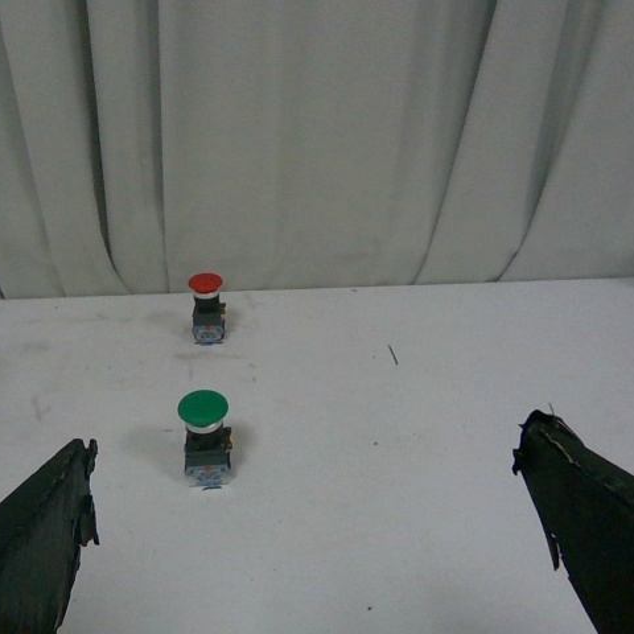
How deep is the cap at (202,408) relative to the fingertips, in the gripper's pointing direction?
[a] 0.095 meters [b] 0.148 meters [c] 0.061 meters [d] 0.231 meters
d

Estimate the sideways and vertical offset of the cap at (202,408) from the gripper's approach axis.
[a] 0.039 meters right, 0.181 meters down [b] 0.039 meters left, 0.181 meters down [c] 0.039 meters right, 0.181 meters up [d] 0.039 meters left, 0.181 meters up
b

